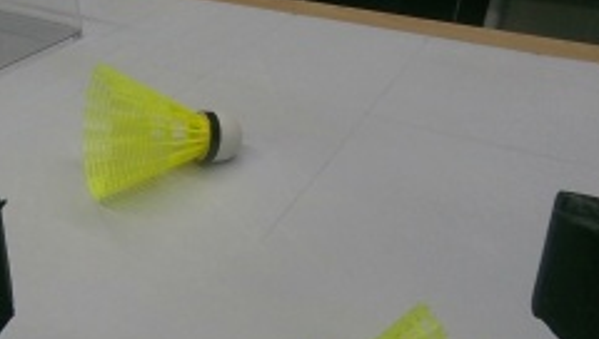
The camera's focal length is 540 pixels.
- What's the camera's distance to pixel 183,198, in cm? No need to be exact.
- Close to 26cm.
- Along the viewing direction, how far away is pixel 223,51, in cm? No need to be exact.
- 42cm, roughly.
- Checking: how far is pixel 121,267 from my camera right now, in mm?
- About 218mm from the camera.
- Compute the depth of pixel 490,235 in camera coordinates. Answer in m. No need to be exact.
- Around 0.25m.
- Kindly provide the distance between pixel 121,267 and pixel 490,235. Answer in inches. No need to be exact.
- My estimate is 6in.
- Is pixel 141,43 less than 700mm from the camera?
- yes
